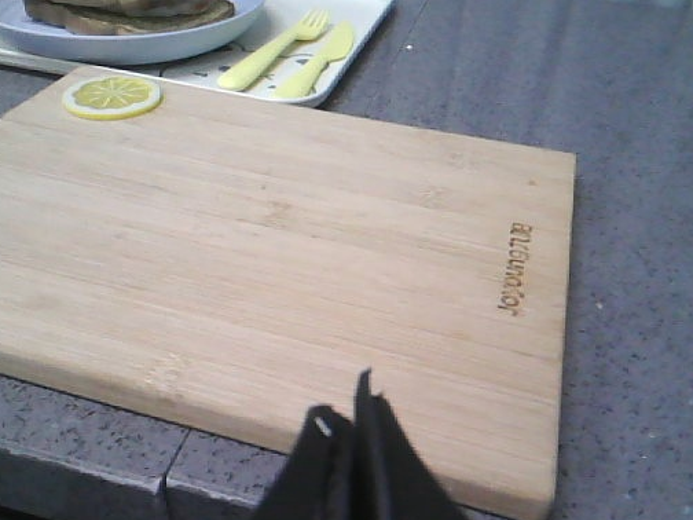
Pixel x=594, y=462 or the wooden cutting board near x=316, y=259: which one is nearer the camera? Of pixel x=594, y=462 and the wooden cutting board near x=316, y=259, the camera is closer to pixel x=594, y=462.
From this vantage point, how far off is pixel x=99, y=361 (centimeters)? Pixel x=99, y=361 has a depth from the camera of 25.9 centimeters.
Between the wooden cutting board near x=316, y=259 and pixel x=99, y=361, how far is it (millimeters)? The real-world distance between pixel x=99, y=361 and the wooden cutting board near x=316, y=259 is approximately 105 millimeters.
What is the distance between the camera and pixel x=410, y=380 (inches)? Measured from the camera, pixel x=410, y=380 is 10.2 inches away.
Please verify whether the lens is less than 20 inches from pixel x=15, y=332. Yes
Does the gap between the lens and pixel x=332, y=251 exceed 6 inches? Yes
